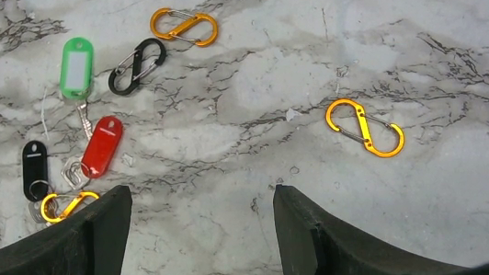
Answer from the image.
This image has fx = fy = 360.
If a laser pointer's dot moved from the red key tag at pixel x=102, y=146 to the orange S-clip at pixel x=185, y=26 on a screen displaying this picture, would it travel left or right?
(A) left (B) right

(B) right

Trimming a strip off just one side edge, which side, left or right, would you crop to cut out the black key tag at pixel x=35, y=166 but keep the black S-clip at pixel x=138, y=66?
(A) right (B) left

(B) left

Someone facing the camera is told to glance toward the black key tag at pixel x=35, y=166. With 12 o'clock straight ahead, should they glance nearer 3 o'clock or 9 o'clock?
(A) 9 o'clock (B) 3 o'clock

(B) 3 o'clock

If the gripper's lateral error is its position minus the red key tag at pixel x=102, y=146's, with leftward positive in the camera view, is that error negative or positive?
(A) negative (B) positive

(A) negative

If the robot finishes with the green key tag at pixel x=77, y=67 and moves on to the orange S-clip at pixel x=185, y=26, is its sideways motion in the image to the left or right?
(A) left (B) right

(B) right

